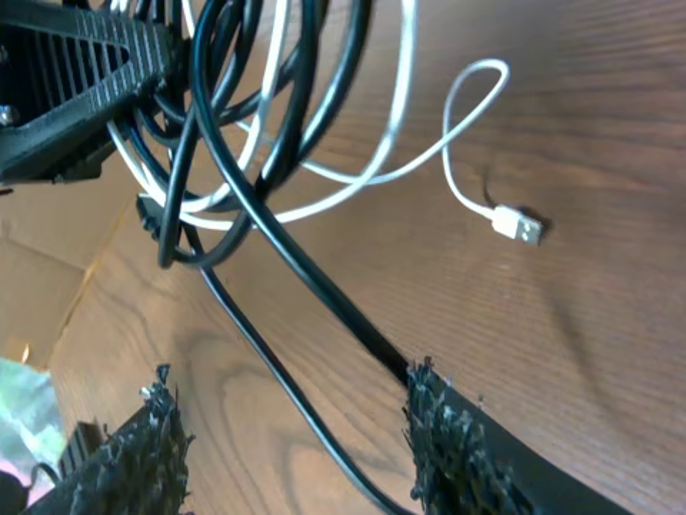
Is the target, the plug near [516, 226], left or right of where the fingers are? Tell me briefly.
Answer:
Looks like right.
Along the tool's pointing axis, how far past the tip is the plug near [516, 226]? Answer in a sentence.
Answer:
That'd be 16.9 cm.
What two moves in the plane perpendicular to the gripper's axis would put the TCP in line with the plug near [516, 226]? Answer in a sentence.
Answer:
You'd move 13.1 cm right and 2.1 cm down.
